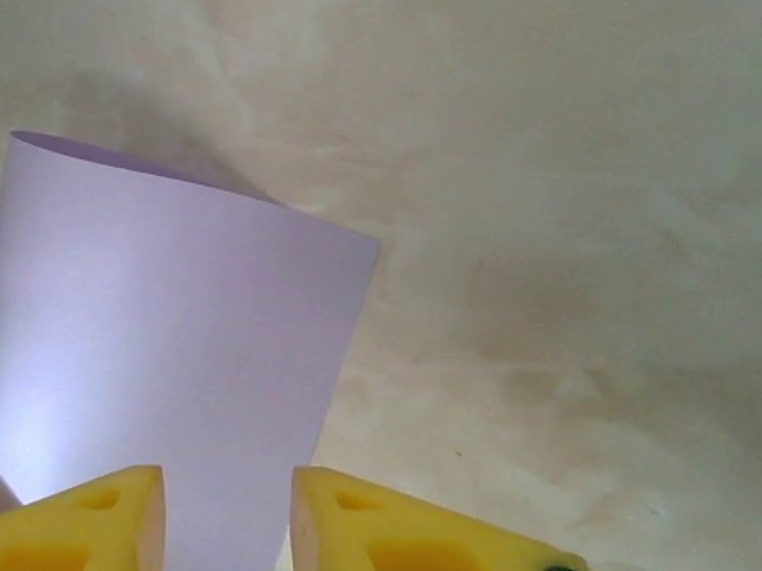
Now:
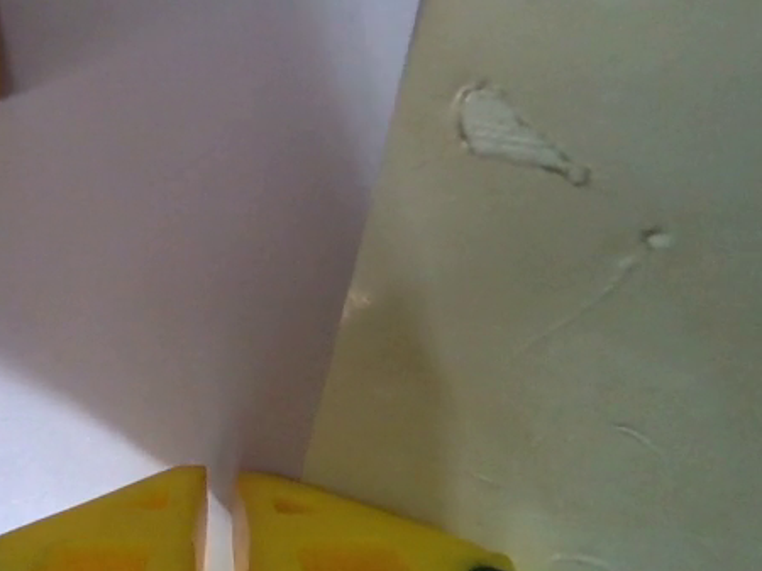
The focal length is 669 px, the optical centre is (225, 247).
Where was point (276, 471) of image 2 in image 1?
on the gripper
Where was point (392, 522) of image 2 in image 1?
on the gripper
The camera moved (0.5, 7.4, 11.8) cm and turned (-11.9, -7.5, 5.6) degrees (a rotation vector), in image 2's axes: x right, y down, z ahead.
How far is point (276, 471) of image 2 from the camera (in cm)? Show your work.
Same point in image 1: it moves with the camera, so can't triangulate
Estimated depth ~ 8.6 cm
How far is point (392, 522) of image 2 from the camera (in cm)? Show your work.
Same point in image 1: it moves with the camera, so can't triangulate
Estimated depth ~ 7.2 cm
